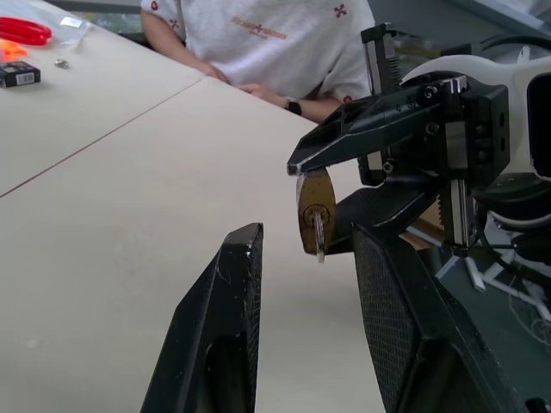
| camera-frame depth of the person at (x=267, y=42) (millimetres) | 733 |
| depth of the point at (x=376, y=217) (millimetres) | 127 |
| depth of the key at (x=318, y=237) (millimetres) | 115 |
